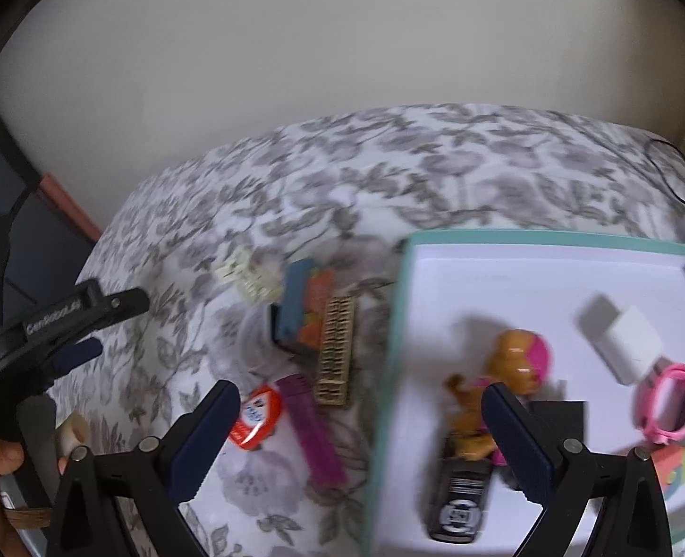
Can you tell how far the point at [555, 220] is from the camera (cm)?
19.6 cm.

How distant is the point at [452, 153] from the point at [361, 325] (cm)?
21.4 cm.

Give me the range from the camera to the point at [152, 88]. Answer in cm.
44.6 cm.

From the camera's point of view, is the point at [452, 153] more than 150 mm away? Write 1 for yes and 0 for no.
1

